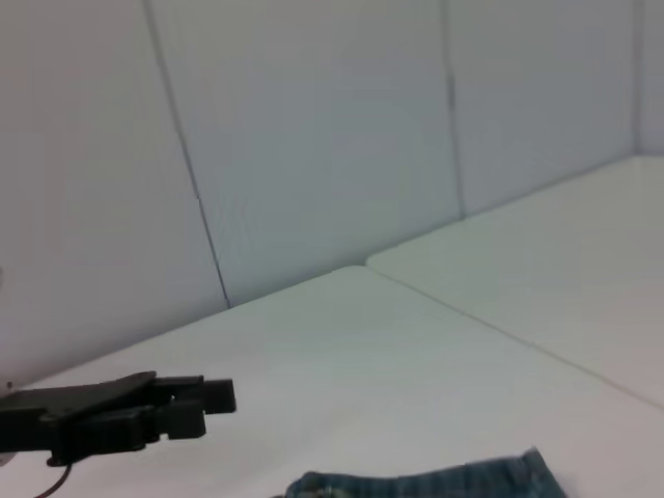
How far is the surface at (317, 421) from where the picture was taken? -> Maybe 560 mm.
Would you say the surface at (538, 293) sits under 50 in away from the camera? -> yes
